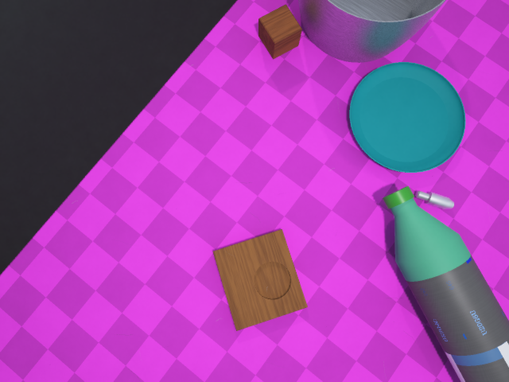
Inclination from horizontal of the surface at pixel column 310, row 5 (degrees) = 86
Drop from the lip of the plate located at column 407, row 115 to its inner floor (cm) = 1.0
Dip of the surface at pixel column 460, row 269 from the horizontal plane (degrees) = 9
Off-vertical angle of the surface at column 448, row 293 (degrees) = 63
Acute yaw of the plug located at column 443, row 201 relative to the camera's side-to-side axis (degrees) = 19
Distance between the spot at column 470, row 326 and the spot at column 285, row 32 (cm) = 36.4
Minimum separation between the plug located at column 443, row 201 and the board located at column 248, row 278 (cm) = 16.1
